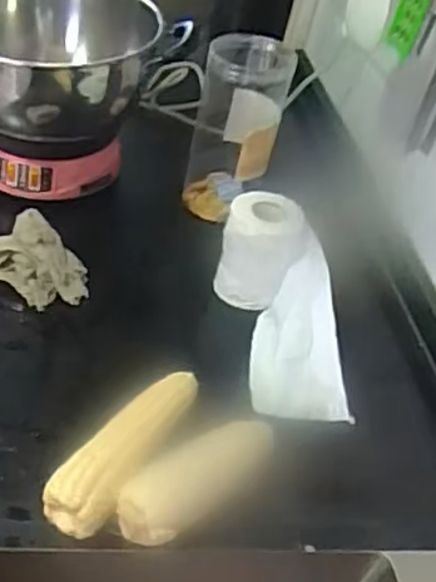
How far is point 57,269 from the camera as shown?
783mm

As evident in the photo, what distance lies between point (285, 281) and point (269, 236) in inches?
2.02

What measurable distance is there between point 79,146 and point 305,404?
16.11 inches

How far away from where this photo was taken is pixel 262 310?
2.642 ft

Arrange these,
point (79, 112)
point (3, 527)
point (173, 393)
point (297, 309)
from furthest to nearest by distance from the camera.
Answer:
1. point (79, 112)
2. point (297, 309)
3. point (173, 393)
4. point (3, 527)

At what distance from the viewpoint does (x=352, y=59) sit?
1046 mm

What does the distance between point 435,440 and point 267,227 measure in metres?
0.279

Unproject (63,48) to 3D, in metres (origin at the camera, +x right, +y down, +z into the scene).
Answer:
(-0.204, -0.308, 0.943)

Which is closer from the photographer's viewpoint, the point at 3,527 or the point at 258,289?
the point at 3,527

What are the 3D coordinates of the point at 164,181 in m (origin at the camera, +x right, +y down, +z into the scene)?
(-0.084, -0.159, 1.087)

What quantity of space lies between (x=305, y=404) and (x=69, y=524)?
28.4cm

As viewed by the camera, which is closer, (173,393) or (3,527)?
(3,527)

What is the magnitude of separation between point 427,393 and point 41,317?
41.1 cm

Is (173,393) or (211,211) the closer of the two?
(173,393)

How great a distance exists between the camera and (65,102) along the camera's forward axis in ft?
2.811

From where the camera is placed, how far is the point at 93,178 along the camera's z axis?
92.2cm

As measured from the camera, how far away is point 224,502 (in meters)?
0.807

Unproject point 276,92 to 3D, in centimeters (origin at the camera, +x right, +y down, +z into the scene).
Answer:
(6.2, -23.0, 90.7)

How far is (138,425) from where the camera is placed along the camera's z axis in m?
0.605

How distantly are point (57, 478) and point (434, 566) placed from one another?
325 mm

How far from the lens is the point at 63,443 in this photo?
2.101ft

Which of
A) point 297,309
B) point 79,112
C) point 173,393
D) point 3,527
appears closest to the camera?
point 3,527

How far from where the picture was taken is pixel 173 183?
1082mm
